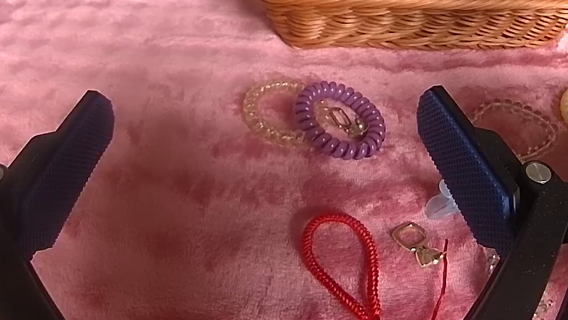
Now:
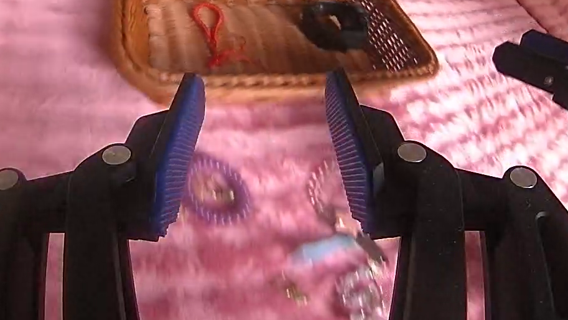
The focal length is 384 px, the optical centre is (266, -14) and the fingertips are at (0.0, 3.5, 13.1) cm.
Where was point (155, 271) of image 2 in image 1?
[240, 198]
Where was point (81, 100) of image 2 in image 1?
[210, 40]
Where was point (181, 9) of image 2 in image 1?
out of view
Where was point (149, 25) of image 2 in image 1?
out of view
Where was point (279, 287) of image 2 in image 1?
[402, 241]
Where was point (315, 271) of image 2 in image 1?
[455, 227]
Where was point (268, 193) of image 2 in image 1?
[407, 132]
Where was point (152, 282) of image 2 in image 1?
[233, 209]
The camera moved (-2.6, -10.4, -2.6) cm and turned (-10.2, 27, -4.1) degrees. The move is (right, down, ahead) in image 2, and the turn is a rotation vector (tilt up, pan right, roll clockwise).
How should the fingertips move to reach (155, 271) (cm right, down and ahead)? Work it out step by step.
In image 1: (240, 198)
Lens distortion: too large to triangulate
Depth ~ 17.8 cm
Right of the camera ~ -6.7 cm
Down from the camera ~ 17.2 cm
From the fingertips = (right, down, depth) - fingertips = (-6.7, 17.2, 17.8) - (0.0, 3.5, 13.1) = (-6.7, 13.7, 4.7) cm
Between the fingers? no
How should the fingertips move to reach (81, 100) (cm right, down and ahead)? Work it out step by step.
In image 1: (210, 40)
Lens distortion: too large to triangulate
Depth ~ 26.4 cm
Right of the camera ~ -14.3 cm
Down from the camera ~ 8.8 cm
From the fingertips = (right, down, depth) - fingertips = (-14.3, 8.8, 26.4) - (0.0, 3.5, 13.1) = (-14.3, 5.3, 13.3) cm
Between the fingers? no
